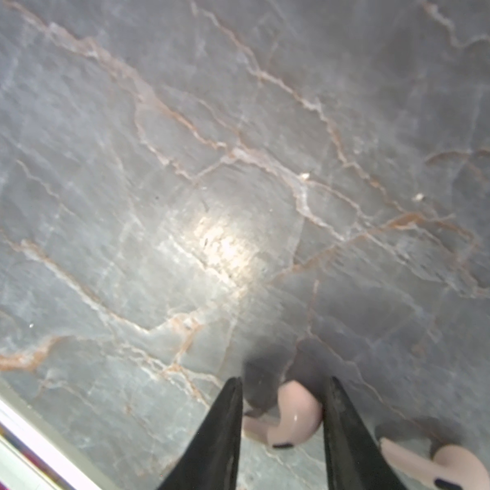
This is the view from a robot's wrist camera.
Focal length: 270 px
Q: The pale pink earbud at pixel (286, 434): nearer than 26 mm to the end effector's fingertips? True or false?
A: true
